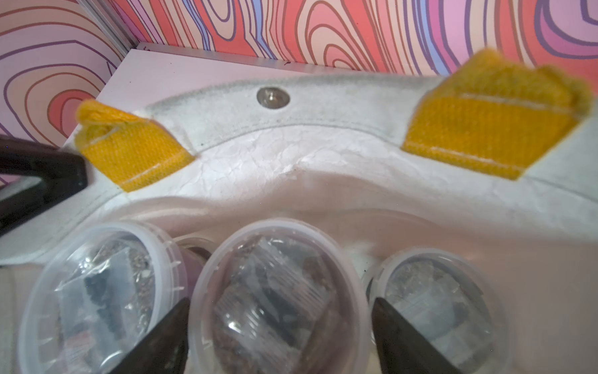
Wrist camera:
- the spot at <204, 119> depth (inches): 4.2
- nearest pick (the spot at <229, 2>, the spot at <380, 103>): spot at <380, 103>
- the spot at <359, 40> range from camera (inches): 14.1
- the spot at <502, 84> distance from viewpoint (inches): 2.7
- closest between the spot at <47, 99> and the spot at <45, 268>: spot at <45, 268>
